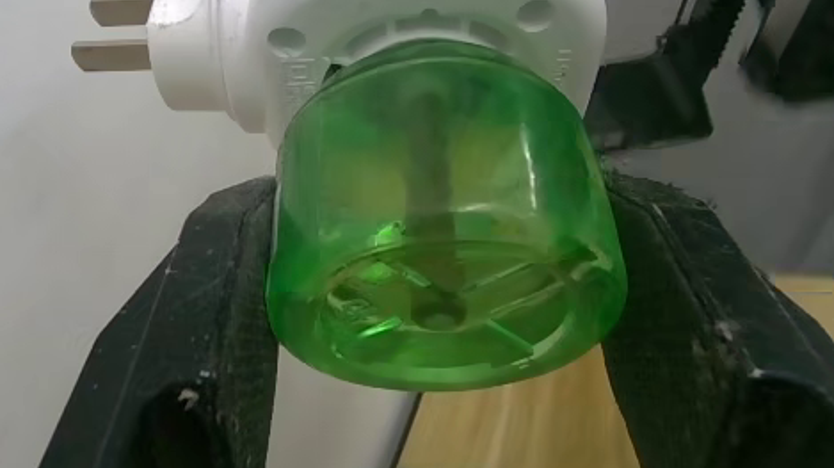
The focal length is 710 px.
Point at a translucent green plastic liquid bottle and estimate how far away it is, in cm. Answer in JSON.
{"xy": [450, 257], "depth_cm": 7.1}
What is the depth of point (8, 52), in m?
0.170
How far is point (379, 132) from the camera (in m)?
0.076
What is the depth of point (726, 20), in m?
0.146
